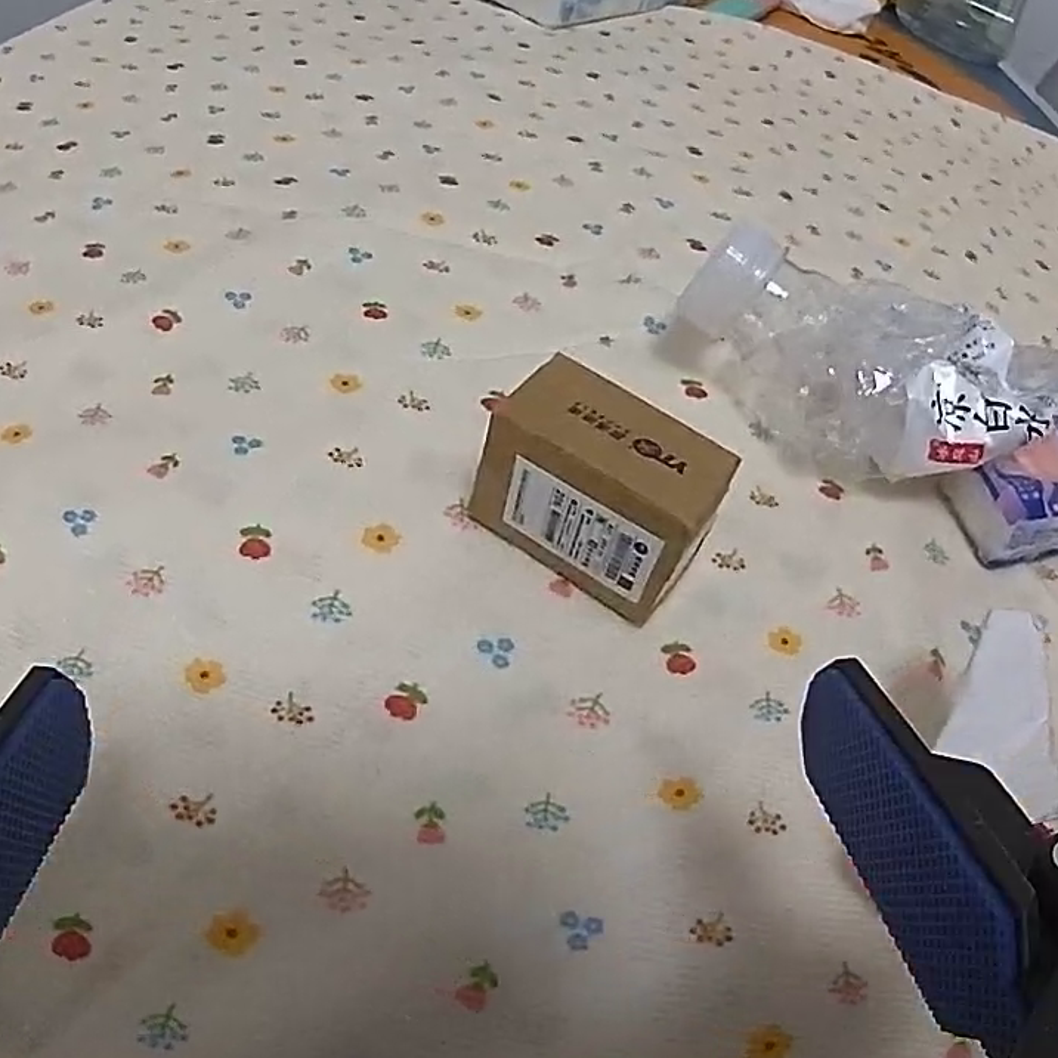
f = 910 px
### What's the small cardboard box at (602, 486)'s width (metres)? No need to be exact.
Approximately 0.05m.

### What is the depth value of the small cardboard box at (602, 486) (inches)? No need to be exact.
It's about 7in away.

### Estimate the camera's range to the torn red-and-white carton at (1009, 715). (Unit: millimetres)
The torn red-and-white carton at (1009, 715) sits about 134mm away.

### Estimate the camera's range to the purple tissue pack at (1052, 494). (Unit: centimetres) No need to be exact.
Maybe 20cm.

